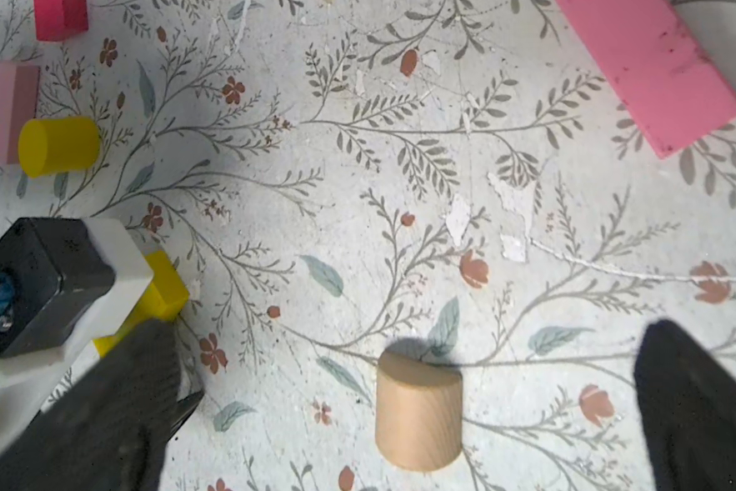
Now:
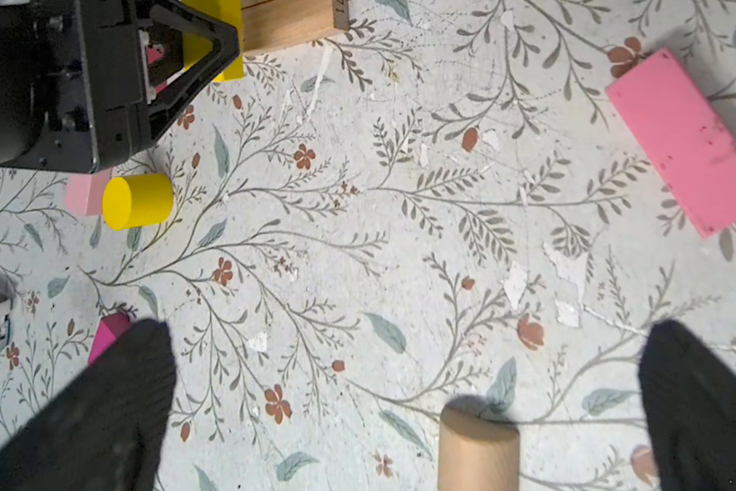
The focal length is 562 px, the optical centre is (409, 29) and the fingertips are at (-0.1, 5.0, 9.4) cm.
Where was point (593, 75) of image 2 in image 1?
out of view
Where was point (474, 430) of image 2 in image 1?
[414, 376]
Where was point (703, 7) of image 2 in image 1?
out of view
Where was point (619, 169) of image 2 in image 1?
[571, 87]
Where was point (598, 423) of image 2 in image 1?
[545, 363]
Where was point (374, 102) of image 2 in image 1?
[306, 26]
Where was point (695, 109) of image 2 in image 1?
[656, 15]
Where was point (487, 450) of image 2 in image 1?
[426, 396]
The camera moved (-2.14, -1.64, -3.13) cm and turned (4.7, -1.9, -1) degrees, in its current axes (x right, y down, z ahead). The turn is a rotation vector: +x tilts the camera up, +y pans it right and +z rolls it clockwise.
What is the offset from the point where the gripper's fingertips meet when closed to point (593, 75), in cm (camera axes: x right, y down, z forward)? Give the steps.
Match in image 1: out of view, so can't triangulate
Depth ≈ 23.9 cm
Right of the camera ≈ 7.9 cm
Down from the camera ≈ 1.8 cm
Offset = (right, down, depth) - fingertips = (7.9, 1.8, 23.9) - (-0.1, 5.0, 9.4) = (8.0, -3.2, 14.5) cm
Would the fingertips close on that exact spot? no
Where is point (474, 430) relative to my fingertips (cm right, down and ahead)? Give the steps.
Match in image 1: (414, 376)
Lens distortion: small
Corrected for the turn = (414, 376) rotated by (-4.7, 1.9, 1) degrees = (427, 444)
Disparity in x = 427 - 474 = -47 px
Pixels from centre = 427 - 409 = 18 px
Depth = (focal length · move right - pixels from centre · move ahead) / disparity = (562 · (-2.14) - 18 · (-3.13)) / (-47) = (-1202.68 - (-56.34)) / (-47) = -1146.34 / (-47) = 24.4 cm
Right of the camera ≈ 2.8 cm
Down from the camera ≈ 16.4 cm
Offset = (right, down, depth) - fingertips = (2.8, 16.4, 24.4) - (-0.1, 5.0, 9.4) = (2.9, 11.4, 15.0) cm
Would the fingertips close on that exact spot? no
